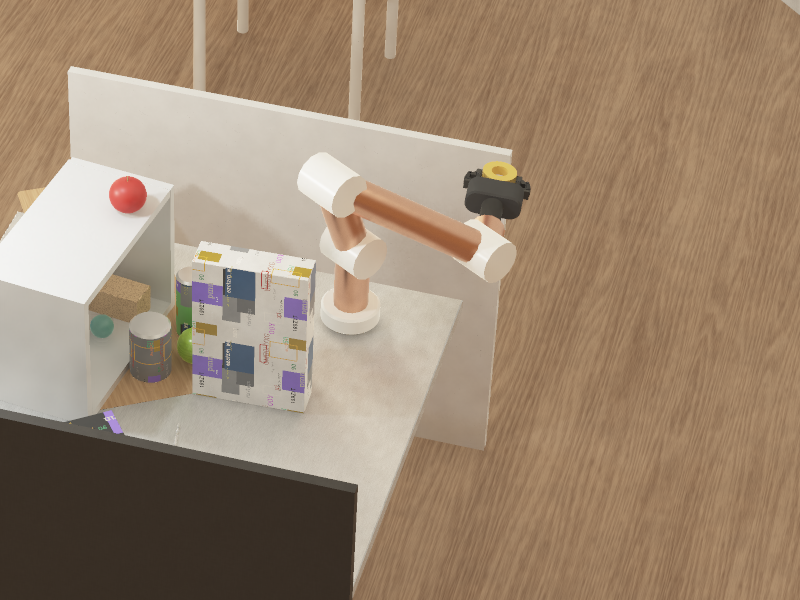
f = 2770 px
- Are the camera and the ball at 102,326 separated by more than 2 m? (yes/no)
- Yes
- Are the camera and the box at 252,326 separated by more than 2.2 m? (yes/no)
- Yes
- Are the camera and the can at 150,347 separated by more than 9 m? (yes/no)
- No
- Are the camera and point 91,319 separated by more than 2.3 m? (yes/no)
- Yes
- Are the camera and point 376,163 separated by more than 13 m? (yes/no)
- No
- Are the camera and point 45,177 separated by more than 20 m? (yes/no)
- No
